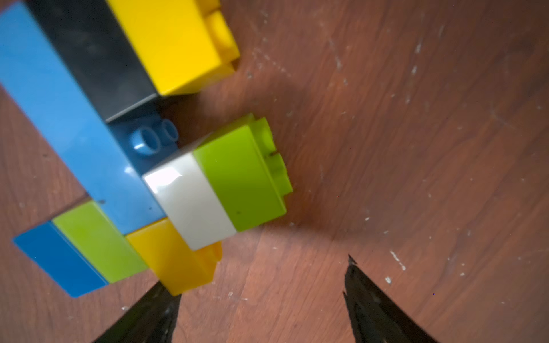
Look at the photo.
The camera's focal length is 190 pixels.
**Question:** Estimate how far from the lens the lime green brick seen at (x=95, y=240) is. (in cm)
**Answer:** 7.6

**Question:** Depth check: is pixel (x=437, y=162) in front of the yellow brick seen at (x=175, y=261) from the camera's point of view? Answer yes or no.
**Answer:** no

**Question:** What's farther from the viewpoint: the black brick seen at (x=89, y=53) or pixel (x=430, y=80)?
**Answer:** pixel (x=430, y=80)

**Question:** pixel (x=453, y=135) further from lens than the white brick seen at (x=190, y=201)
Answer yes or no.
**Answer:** yes

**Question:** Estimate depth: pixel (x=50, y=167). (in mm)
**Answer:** 90

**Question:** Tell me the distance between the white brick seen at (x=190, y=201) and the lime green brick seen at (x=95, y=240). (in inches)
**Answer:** 1.9

